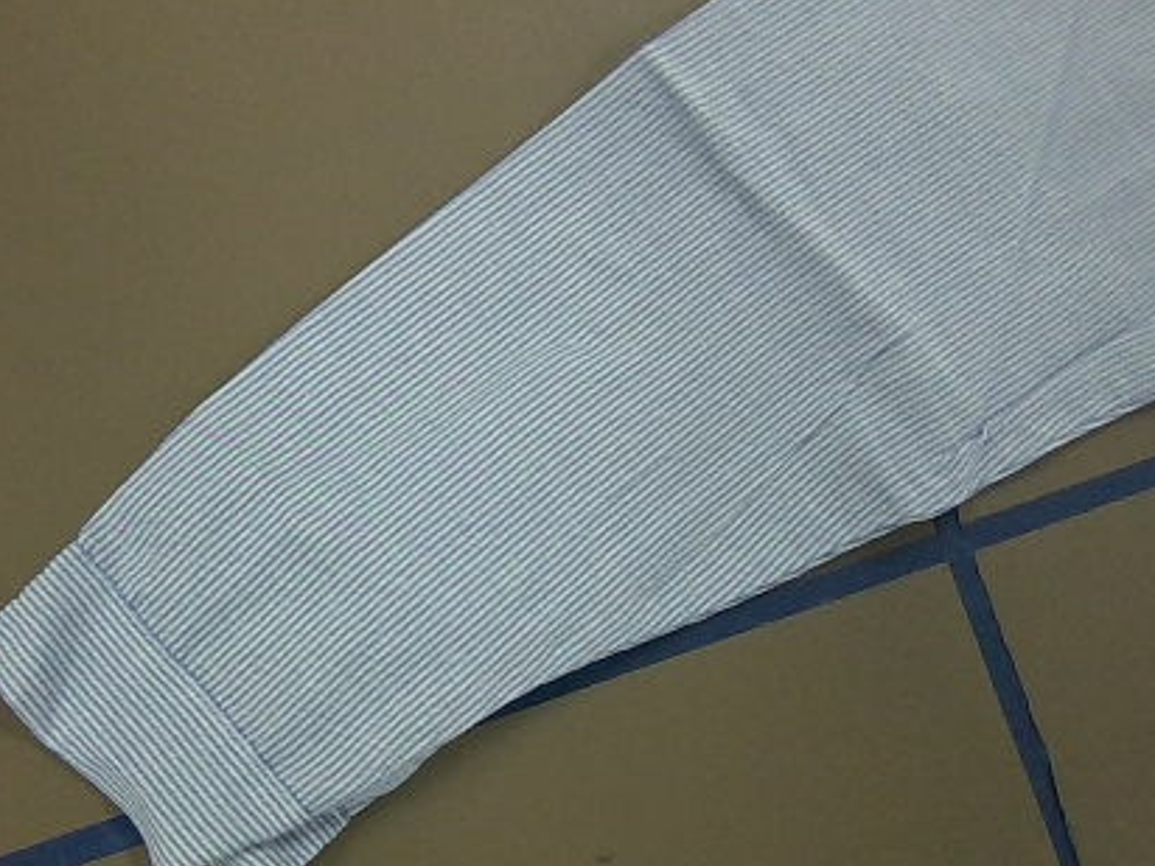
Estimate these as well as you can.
### Please tell me how long the cuff located at (x=71, y=657) is. Answer in centimeters.
around 9.8 centimeters

### Is the cuff located at (x=71, y=657)'s width bigger than 8 centimeters? Reply YES or NO.
NO

### Depth reading at the cuff located at (x=71, y=657), in centimeters?
around 37.8 centimeters

